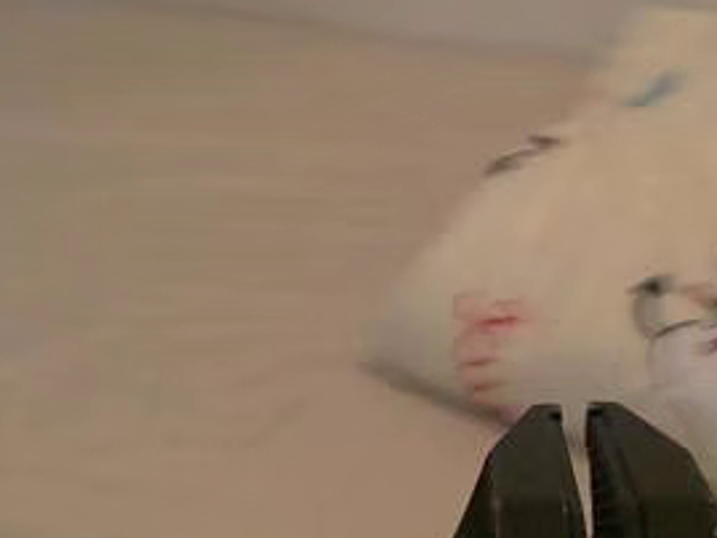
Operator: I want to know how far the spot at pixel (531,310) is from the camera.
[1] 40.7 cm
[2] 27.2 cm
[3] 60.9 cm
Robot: 3
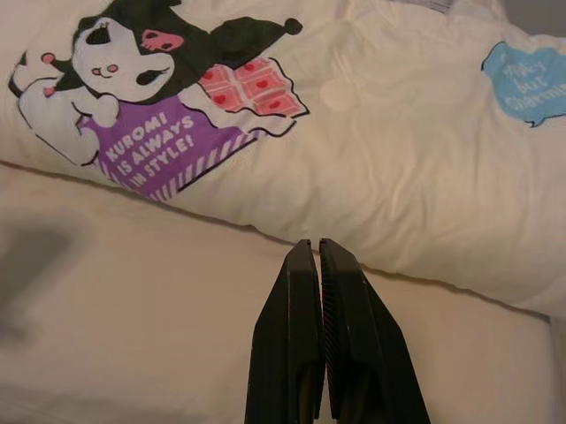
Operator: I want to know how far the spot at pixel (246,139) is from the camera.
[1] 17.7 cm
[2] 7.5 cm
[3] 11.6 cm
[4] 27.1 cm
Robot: 4
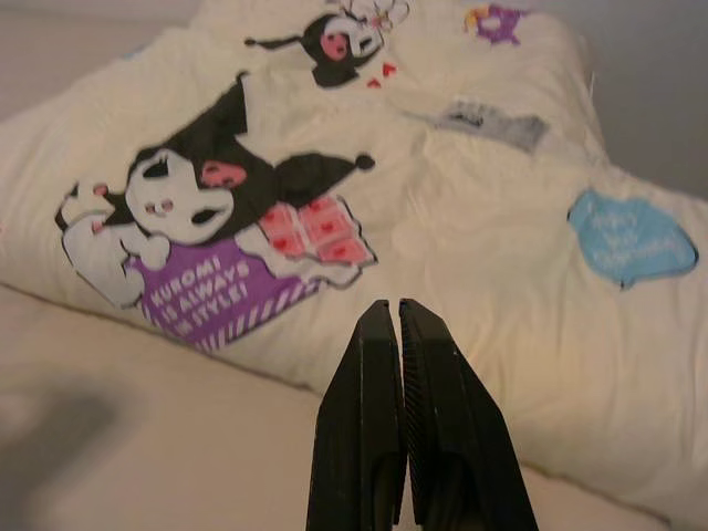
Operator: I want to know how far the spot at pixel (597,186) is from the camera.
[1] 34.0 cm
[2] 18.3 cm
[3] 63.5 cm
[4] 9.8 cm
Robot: 1
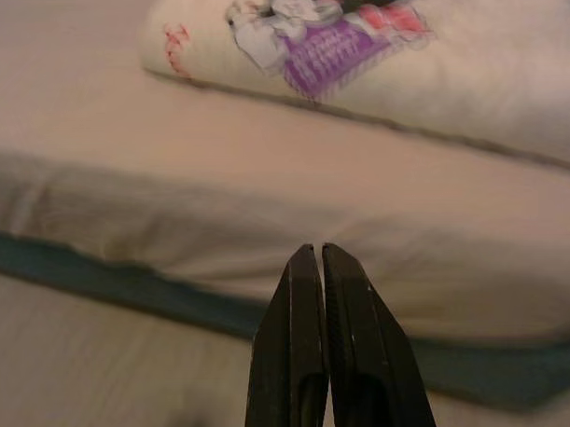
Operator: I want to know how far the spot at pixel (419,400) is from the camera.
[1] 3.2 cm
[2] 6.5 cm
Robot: 2
